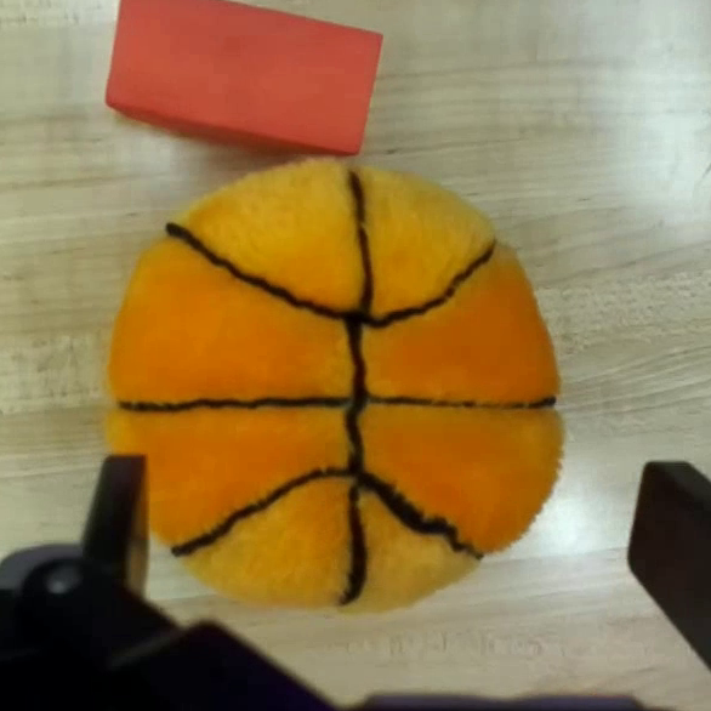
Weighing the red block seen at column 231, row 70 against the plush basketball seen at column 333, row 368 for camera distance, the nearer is the plush basketball.
